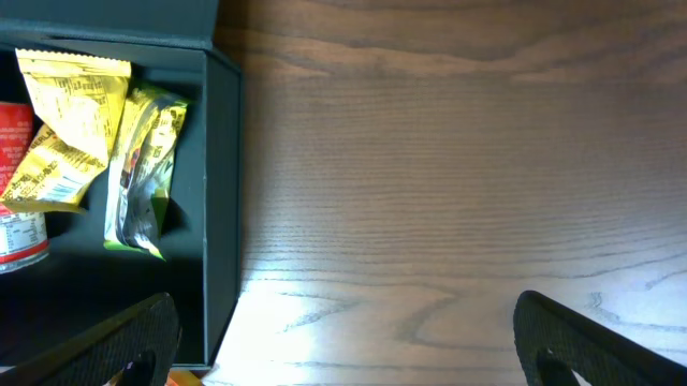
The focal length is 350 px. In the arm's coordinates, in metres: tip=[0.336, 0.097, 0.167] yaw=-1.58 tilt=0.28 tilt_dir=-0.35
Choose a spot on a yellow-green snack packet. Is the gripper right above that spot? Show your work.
Yellow-green snack packet: at (142, 162)
Spot straight below the gripper: (319, 199)
Gap right in the image ≈ -0.114 m
Gap up in the image ≈ 0.032 m
Image right, in the arm's axes = (cos(yaw), sin(yaw)) = (cos(-1.58), sin(-1.58)) = (-0.009, -1.000)
Image up, in the arm's axes = (-sin(yaw), cos(yaw)) = (1.000, -0.009)
Move = gap right × image right + gap up × image up = -0.114 × (-0.009, -1.000) + 0.032 × (1.000, -0.009) = (0.033, 0.114) m
Goal = tip + move = (0.336, 0.097) + (0.033, 0.114) = (0.369, 0.211) m
Length of the move = √(0.033² + 0.114²) = 0.119 m
Lined up (within 0.02 m)? 0.119 ≥ 0.02, so no
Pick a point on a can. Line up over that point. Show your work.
Can: at (23, 225)
Spot straight below the gripper: (319, 199)
Gap right in the image ≈ -0.184 m
Gap up in the image ≈ -0.006 m
Image right, in the arm's axes = (cos(yaw), sin(yaw)) = (cos(-1.58), sin(-1.58)) = (-0.009, -1.000)
Image up, in the arm's axes = (-sin(yaw), cos(yaw)) = (1.000, -0.009)
Move = gap right × image right + gap up × image up = -0.184 × (-0.009, -1.000) + (-0.006) × (1.000, -0.009) = (-0.004, 0.184) m
Goal = tip + move = (0.336, 0.097) + (-0.004, 0.184) = (0.332, 0.281) m
Length of the move = √((-0.004)² + 0.184²) = 0.184 m
Lined up before moving (within 0.02 m)? 0.184 ≥ 0.02, so no
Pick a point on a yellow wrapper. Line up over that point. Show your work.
Yellow wrapper: at (77, 84)
Spot straight below the gripper: (319, 199)
Gap right in the image ≈ -0.141 m
Gap up in the image ≈ 0.079 m
Image right, in the arm's axes = (cos(yaw), sin(yaw)) = (cos(-1.58), sin(-1.58)) = (-0.009, -1.000)
Image up, in the arm's axes = (-sin(yaw), cos(yaw)) = (1.000, -0.009)
Move = gap right × image right + gap up × image up = -0.141 × (-0.009, -1.000) + 0.079 × (1.000, -0.009) = (0.080, 0.140) m
Goal = tip + move = (0.336, 0.097) + (0.080, 0.140) = (0.416, 0.237) m
Length of the move = √(0.080² + 0.140²) = 0.161 m
Lined up before moving (within 0.02 m)? 0.161 ≥ 0.02, so no
